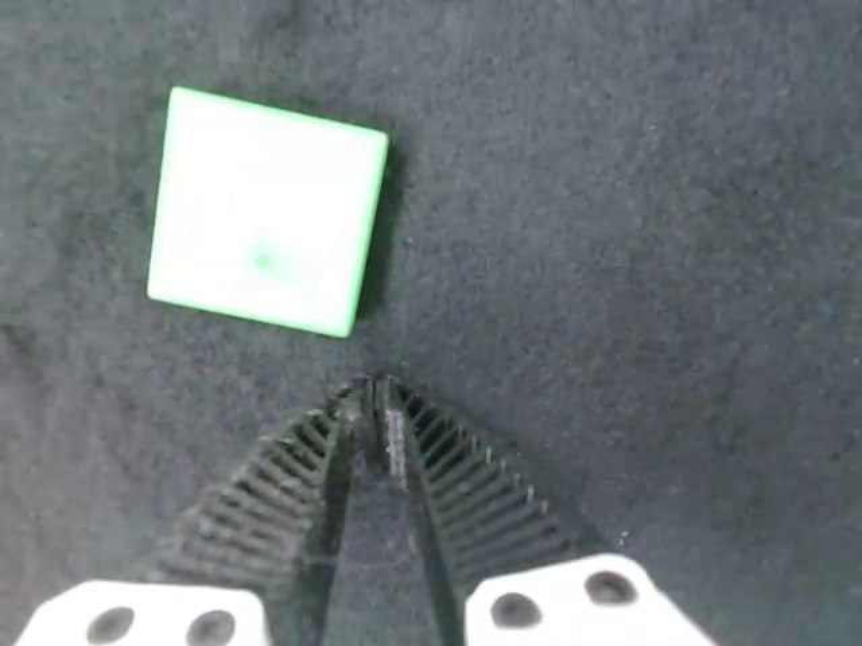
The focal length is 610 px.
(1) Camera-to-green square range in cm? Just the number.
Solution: 10.3
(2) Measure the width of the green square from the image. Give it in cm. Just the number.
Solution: 3.6
